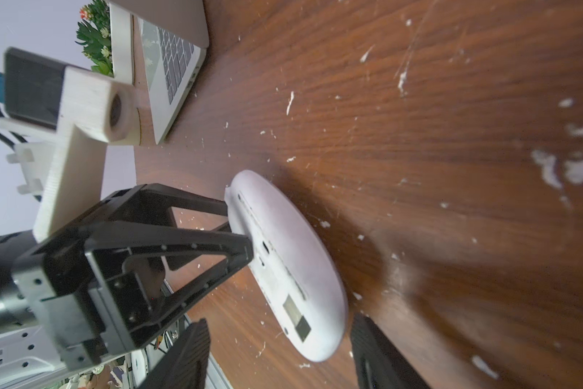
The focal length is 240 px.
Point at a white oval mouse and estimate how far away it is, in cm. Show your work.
Pixel: (293, 269)
Endpoints: (242, 171), (336, 349)
Apparent size = sqrt((336 - 242)^2 + (349 - 171)^2) = 201 px
True size ≈ 10.4 cm
Distance from the camera = focal length * true size / apparent size = 240 * 10.4 / 201 = 12.4 cm
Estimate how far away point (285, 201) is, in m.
0.137
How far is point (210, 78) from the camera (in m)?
0.228
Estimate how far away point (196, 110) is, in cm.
26.1
